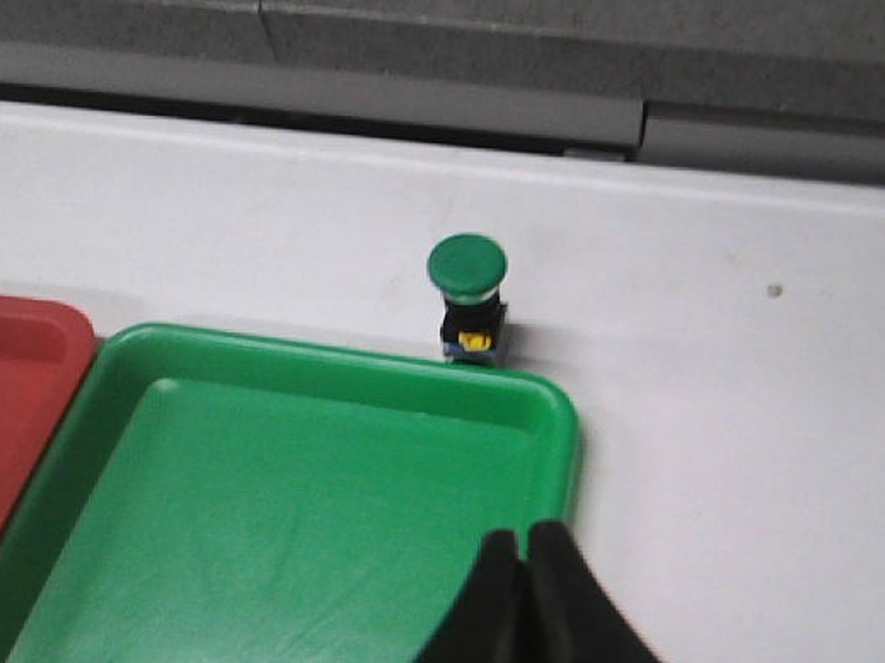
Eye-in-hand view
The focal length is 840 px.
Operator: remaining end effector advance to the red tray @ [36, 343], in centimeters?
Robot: Measured along the approach axis, the fingertips are short of the red tray @ [36, 343] by 32.8 cm.
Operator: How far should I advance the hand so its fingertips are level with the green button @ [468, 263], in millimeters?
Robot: Projected onto the approach axis, the distance from the fingertips to the green button @ [468, 263] comes to 290 mm.
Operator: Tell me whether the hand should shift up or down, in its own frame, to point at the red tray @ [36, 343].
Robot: To aim directly at the red tray @ [36, 343], the end effector must shift, in its own frame, down.
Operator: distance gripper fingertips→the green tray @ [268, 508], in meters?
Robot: The green tray @ [268, 508] sits 0.321 m from the gripper's fingertips.
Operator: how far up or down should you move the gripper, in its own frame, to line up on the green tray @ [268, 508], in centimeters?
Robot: For the arm to point straight at the green tray @ [268, 508], its up/down shift in the gripper's frame is 14.0 cm down.
